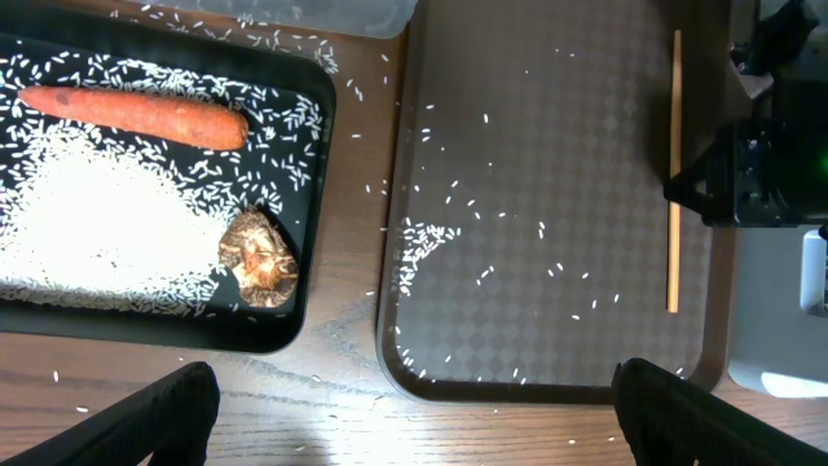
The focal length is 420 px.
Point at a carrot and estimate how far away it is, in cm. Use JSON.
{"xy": [188, 122], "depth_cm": 26.1}
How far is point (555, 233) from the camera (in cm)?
33.5
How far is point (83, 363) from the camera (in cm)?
27.4
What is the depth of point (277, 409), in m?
0.297
